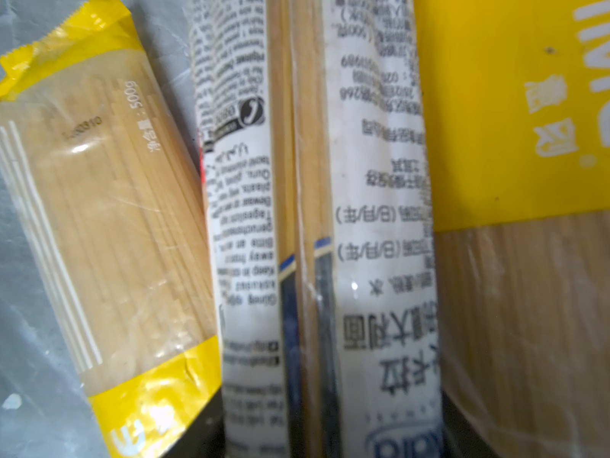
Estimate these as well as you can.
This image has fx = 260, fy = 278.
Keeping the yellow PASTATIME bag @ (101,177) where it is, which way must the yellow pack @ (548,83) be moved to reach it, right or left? left
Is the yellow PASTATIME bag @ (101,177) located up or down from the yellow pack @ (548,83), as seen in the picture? down
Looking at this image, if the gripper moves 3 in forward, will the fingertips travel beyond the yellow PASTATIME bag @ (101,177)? Yep
